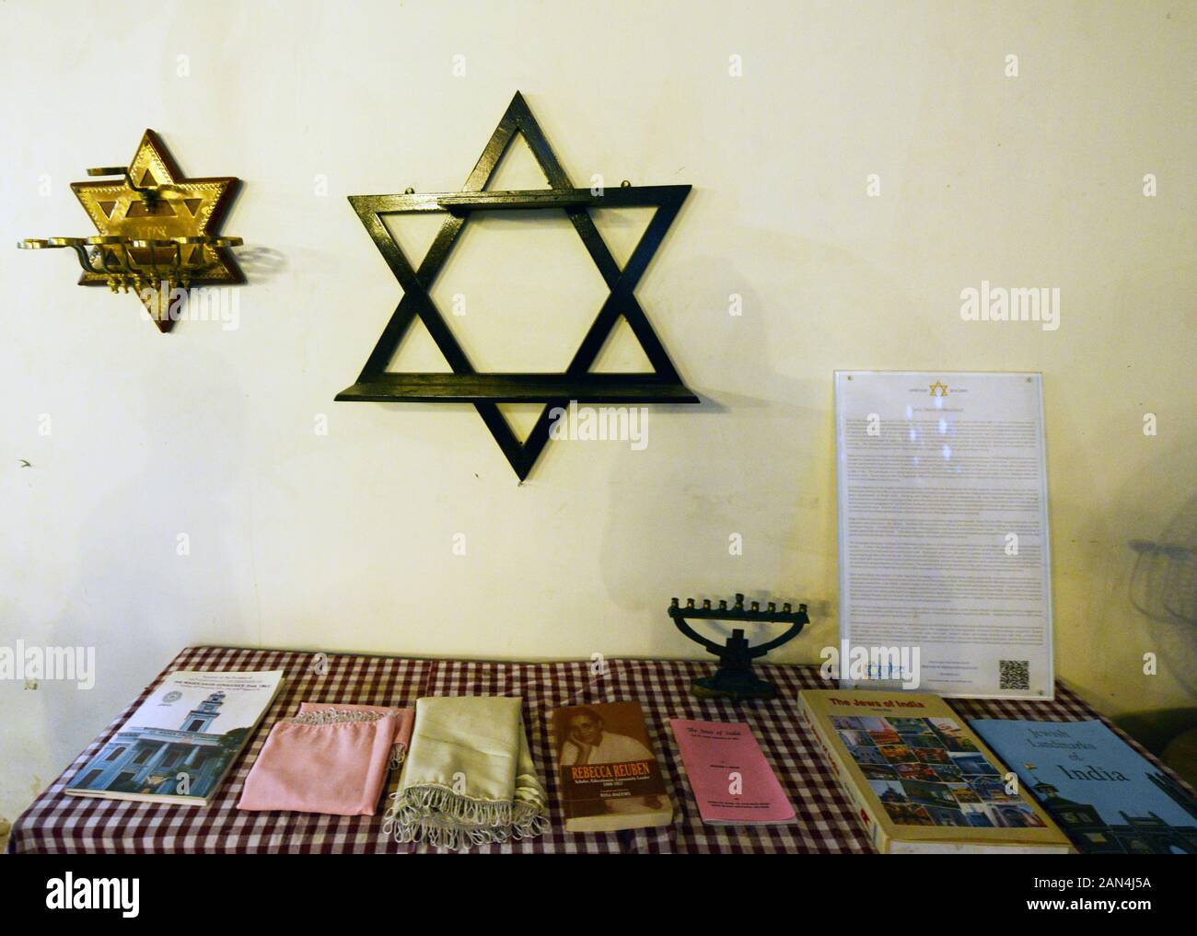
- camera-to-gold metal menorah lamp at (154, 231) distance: 1.017 meters
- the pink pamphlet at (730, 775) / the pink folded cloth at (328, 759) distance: 0.455 meters
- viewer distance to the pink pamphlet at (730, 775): 0.858 meters
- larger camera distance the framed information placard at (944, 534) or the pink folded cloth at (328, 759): The framed information placard
